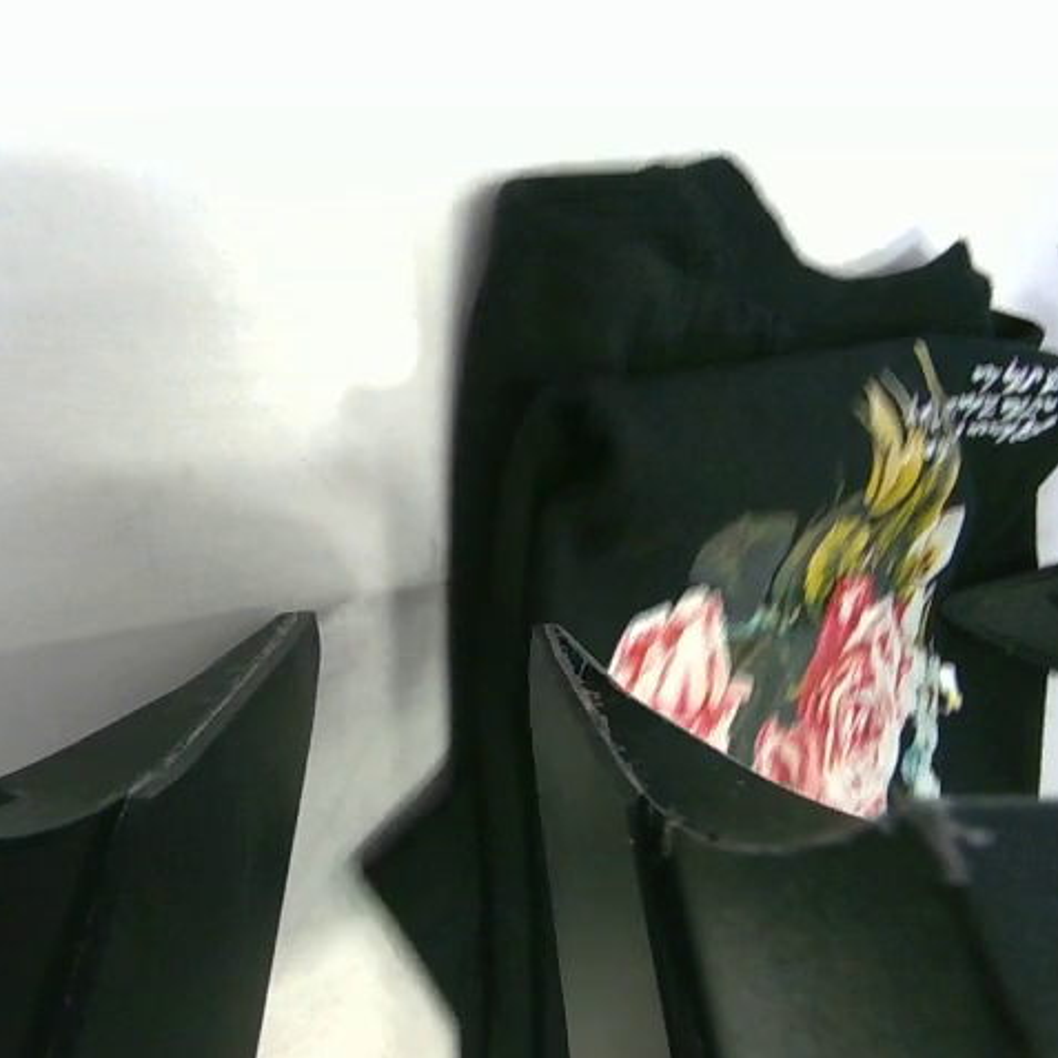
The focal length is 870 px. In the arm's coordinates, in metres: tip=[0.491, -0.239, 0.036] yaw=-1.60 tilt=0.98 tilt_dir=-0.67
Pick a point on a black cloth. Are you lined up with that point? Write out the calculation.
Black cloth: pixel (657, 271)
Going straight down, the gripper lands at: (368, 617)
Gap right in the image ~ 0.068 m
Gap up in the image ~ 0.067 m
Image right, in the arm's axes = (cos(yaw), sin(yaw)) = (cos(-1.60), sin(-1.60)) = (-0.029, -1.000)
Image up, in the arm's axes = (-sin(yaw), cos(yaw)) = (1.000, -0.029)
Move = gap right * image right + gap up * image up = 0.068 * (-0.029, -1.000) + 0.067 * (1.000, -0.029) = (0.065, -0.070) m
New position = tip + move = (0.491, -0.239) + (0.065, -0.070) = (0.556, -0.309) m
Distance to move = sqrt(0.065**2 + (-0.070)**2) = 0.096 m
Lined up (within 0.02 m)? 0.096 >= 0.02, so no
